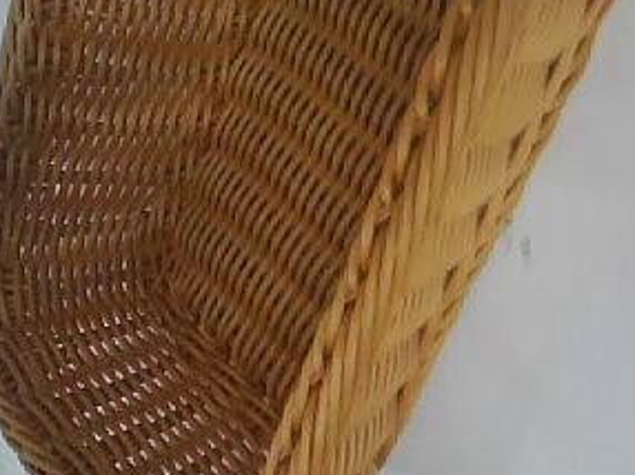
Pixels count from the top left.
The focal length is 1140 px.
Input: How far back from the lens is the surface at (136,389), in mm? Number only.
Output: 413
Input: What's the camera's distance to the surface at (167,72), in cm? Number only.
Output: 41.5
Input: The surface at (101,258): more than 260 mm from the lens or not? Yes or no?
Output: Yes.
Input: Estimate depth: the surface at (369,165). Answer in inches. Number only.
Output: 14.8
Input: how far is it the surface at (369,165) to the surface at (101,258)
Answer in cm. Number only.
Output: 12.2
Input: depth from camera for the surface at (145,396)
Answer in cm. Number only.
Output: 41.0
